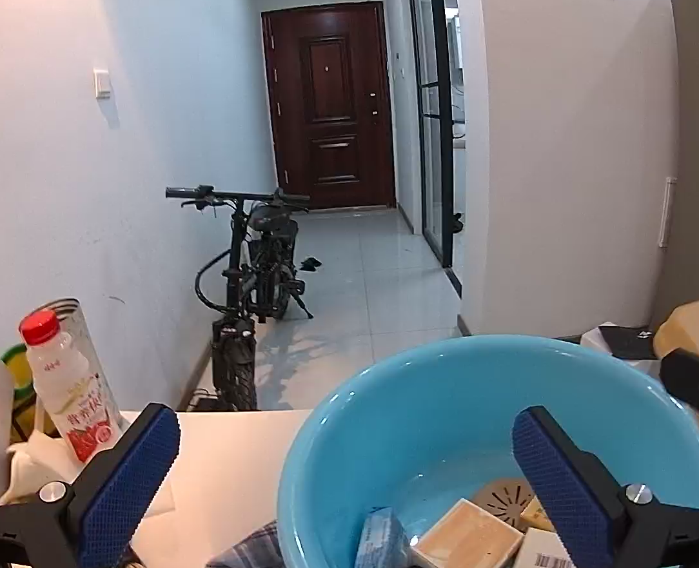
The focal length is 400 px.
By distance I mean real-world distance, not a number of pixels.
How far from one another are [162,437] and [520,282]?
1.594 metres

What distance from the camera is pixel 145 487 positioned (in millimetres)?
79

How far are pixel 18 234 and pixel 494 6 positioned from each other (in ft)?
5.119

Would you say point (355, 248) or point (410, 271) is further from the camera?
point (355, 248)

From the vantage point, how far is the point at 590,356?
29.5 centimetres

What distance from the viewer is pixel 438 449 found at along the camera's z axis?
332 mm

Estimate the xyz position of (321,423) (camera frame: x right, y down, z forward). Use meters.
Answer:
(-0.019, 0.096, 0.261)

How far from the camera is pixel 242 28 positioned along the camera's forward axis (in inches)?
98.85

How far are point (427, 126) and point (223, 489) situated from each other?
271.8 centimetres

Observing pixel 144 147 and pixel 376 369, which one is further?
pixel 144 147

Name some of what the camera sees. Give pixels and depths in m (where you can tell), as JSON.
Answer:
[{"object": "drink bottle", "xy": [65, 385], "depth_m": 0.283}, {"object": "electric bike", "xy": [255, 275]}, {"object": "white table", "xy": [229, 443], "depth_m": 0.395}, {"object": "black-framed glass door", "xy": [433, 133]}, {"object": "tiled hallway", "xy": [378, 275], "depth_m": 2.561}]

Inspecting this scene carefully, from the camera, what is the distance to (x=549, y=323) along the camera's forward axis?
5.204 feet

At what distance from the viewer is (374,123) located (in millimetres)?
3619

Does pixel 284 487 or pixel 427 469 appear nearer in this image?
pixel 284 487

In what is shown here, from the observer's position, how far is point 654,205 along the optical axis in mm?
1342

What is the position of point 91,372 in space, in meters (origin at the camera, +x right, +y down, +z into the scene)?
(-0.254, 0.086, 0.324)

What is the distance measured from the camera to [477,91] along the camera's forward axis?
128.8cm

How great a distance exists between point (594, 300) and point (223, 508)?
1.731 metres
